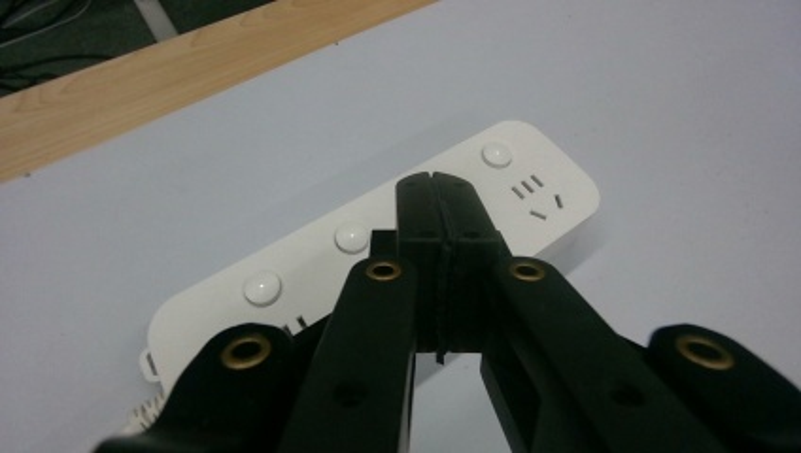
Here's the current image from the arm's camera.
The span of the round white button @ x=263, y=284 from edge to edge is 14mm.
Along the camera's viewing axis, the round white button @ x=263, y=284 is 164mm out.
